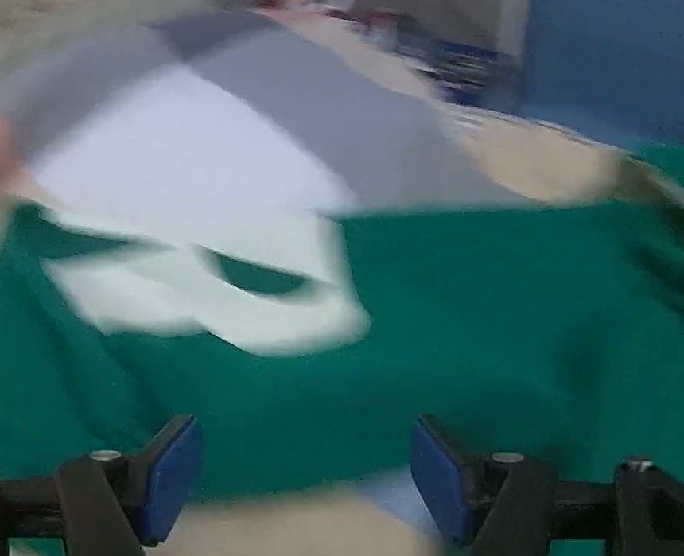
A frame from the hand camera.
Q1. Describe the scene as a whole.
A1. A blurry view from a gripper shows a large piece of green fabric with a white printed design stretched across the frame. Behind it are a fabric with white and gray sections, a tan surface, and some indistinct clutter near a blue area at the top.

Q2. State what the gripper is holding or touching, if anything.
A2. Unclear; possibly the green fabric

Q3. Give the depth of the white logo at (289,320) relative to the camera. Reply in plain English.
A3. The white logo at (289,320) sits 36.6 cm from the camera.

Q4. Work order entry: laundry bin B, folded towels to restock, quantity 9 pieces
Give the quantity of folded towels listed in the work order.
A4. 9 pieces

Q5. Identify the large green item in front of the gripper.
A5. It is a piece of green cloth, possibly a garment, with a white design on it.

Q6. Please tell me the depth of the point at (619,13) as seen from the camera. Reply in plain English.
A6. From where the picture was taken, the point at (619,13) is about 99.2 cm away.

